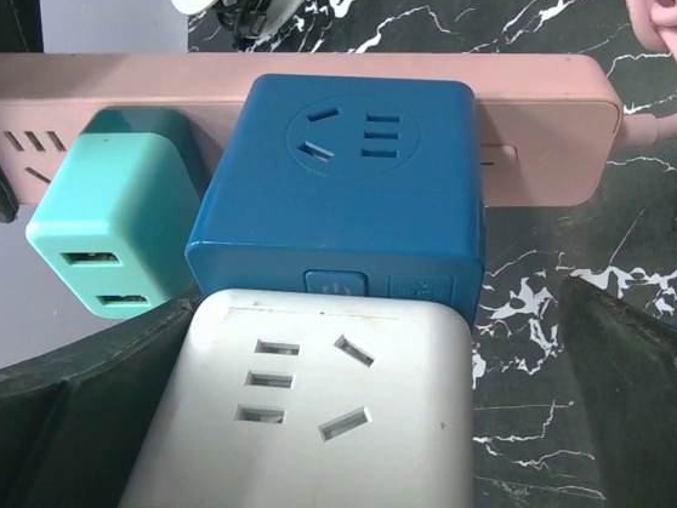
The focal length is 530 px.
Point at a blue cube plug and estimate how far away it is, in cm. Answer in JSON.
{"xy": [341, 213], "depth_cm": 10.3}
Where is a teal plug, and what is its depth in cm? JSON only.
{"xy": [109, 226], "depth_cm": 11.9}
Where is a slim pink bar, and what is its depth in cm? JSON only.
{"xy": [34, 95], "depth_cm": 14.2}
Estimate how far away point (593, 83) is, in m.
0.146
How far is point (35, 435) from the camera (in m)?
0.067
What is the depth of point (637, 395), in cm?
10.0
